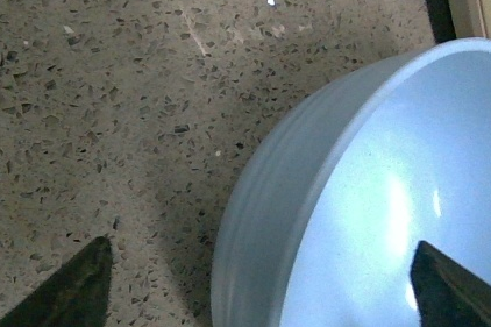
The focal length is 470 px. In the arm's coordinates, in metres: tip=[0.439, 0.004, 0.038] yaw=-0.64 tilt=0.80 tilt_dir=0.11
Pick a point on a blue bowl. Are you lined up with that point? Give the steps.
Blue bowl: pixel (429, 146)
Going straight down, the gripper lands at: (252, 253)
Error right in the image ≈ 0.098 m
Error up in the image ≈ 0.028 m
Image right, in the arm's axes = (cos(yaw), sin(yaw)) = (cos(-0.64), sin(-0.64)) = (0.802, -0.597)
Image up, in the arm's axes = (-sin(yaw), cos(yaw)) = (0.597, 0.802)
Move = error right · image right + error up · image up = 0.098 · (0.802, -0.597) + 0.028 · (0.597, 0.802) = (0.095, -0.036) m
New position = tip + move = (0.439, 0.004) + (0.095, -0.036) = (0.534, -0.032) m
Length of the move = √(0.095² + (-0.036)²) = 0.102 m
Lined up (within 0.02 m)? 0.102 ≥ 0.02, so no
